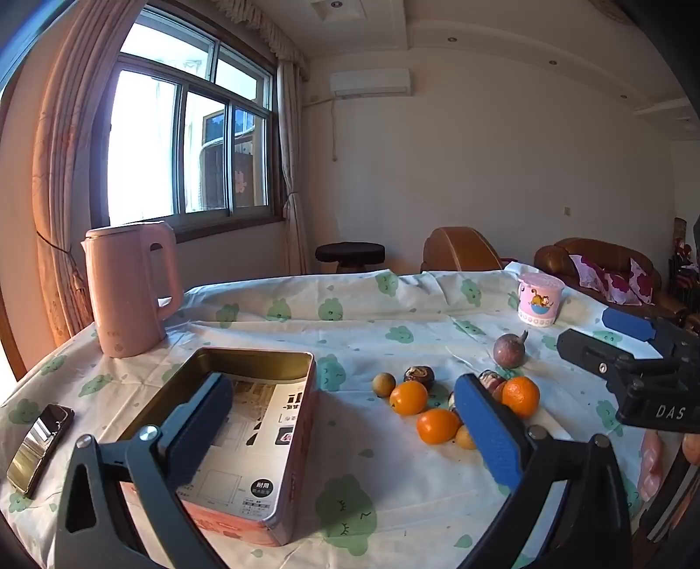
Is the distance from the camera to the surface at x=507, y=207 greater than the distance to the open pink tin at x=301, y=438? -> Yes.
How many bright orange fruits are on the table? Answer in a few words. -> Three orange fruits
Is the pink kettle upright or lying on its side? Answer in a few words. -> It is upright
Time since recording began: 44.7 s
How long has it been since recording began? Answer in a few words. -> 44.7 s
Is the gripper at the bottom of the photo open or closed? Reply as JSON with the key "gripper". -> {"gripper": "open"}
